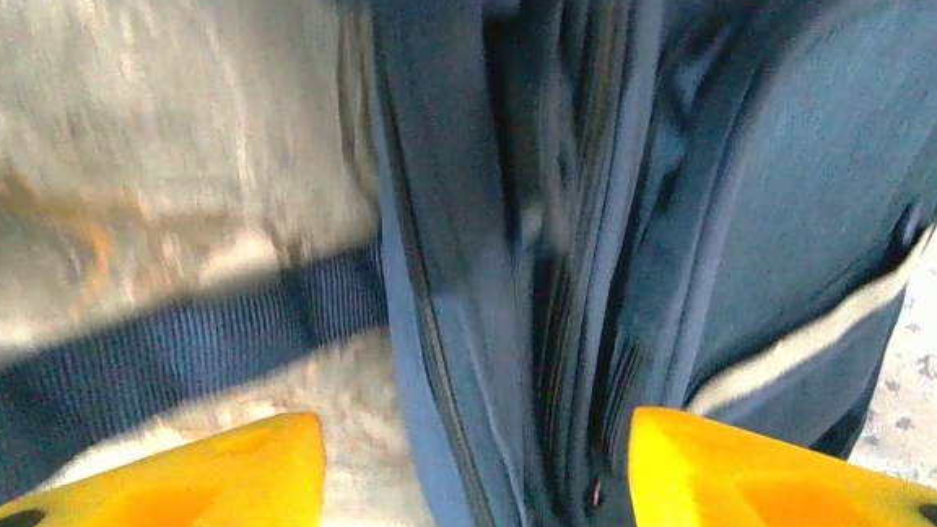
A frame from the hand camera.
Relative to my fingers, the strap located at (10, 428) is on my left.
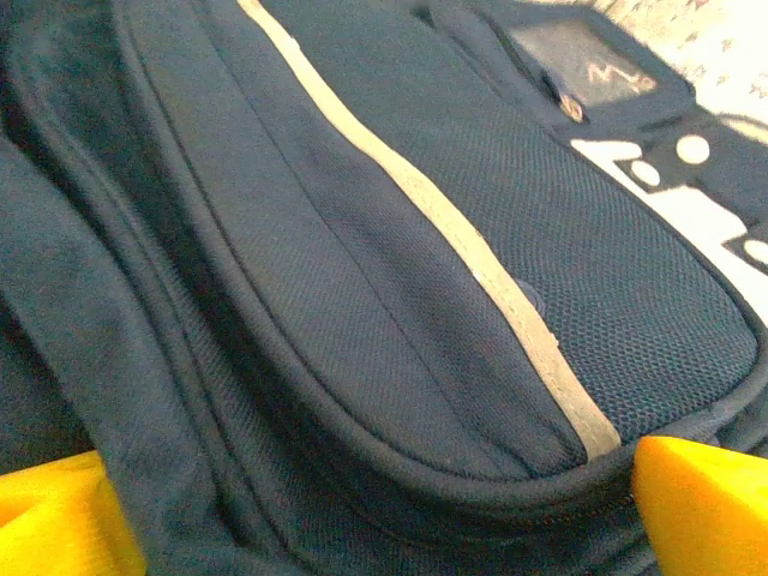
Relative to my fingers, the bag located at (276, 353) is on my left.
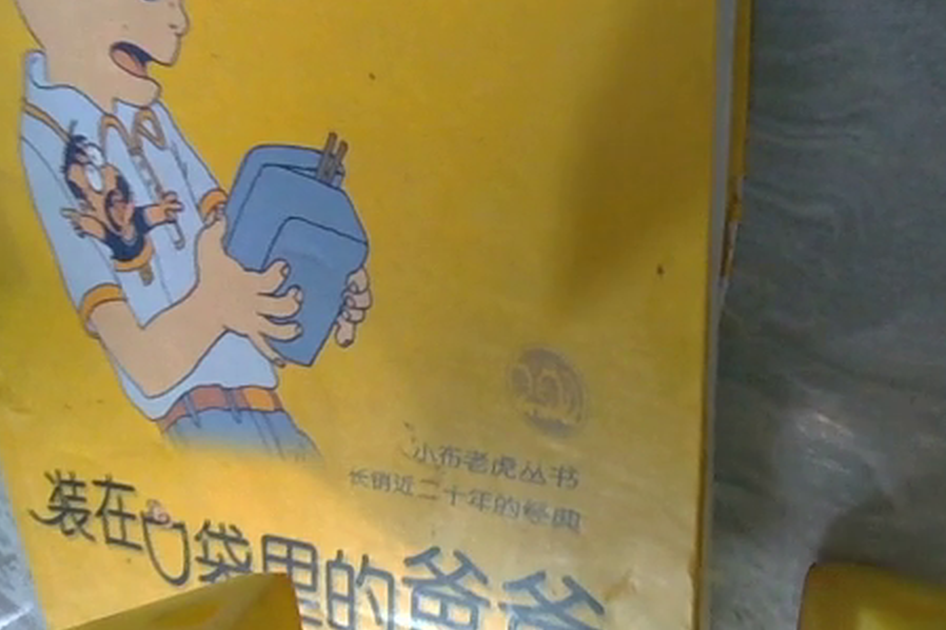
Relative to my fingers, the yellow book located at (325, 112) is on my left.
